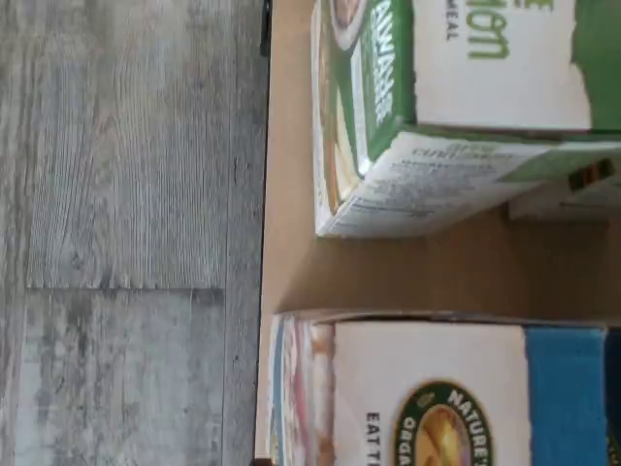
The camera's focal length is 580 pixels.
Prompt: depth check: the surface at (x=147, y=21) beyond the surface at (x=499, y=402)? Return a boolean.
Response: true

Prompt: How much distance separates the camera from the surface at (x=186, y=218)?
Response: Around 407 millimetres.

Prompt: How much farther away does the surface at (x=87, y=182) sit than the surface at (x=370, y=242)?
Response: Around 75 millimetres deeper.

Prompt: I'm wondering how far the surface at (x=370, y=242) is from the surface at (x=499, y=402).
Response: The distance is about 210 millimetres.

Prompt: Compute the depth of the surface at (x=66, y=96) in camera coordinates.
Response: I'd say 414 millimetres.

